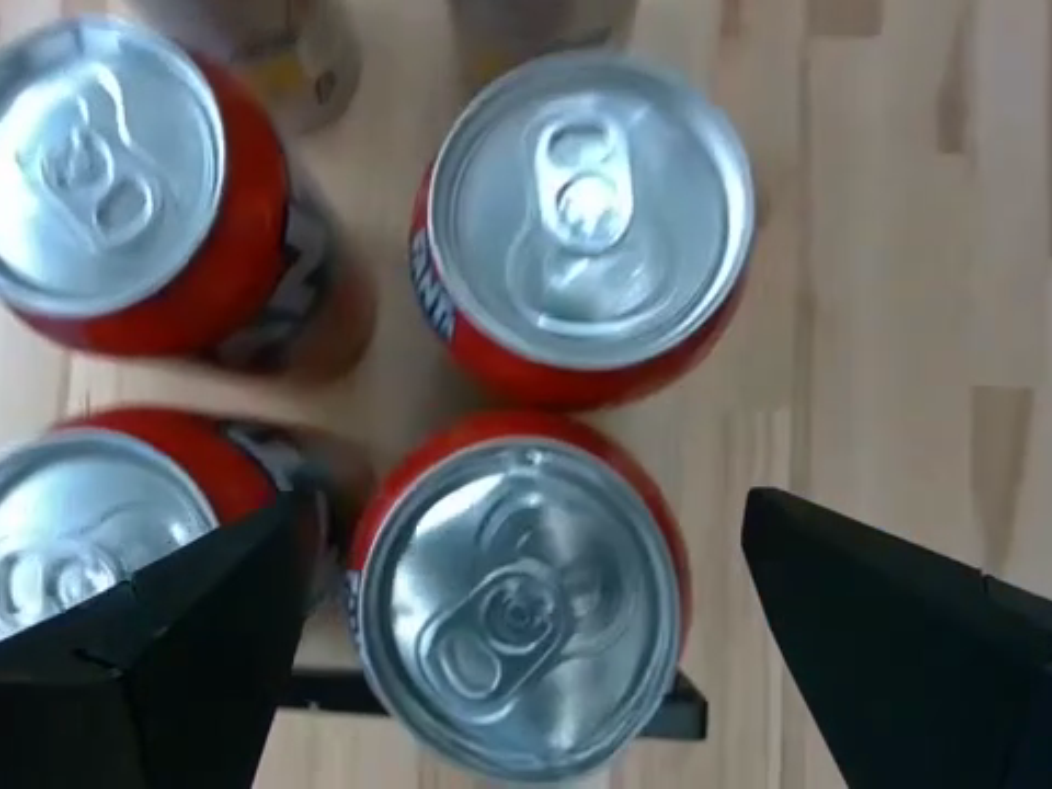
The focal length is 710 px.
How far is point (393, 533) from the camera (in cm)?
11.5
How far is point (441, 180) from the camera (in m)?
0.12
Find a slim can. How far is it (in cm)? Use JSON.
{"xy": [134, 218], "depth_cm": 12.2}
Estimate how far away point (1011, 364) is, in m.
0.37
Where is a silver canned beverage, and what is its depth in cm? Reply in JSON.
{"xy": [286, 40], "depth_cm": 19.7}
